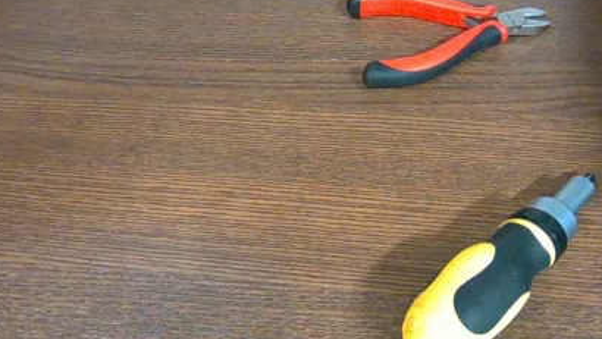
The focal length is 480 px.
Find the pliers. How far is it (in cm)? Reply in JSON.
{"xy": [491, 25], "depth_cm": 25.2}
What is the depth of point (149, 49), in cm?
27.0
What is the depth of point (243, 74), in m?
0.26
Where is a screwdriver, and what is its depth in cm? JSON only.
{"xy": [474, 297], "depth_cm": 16.3}
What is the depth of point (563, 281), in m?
0.20
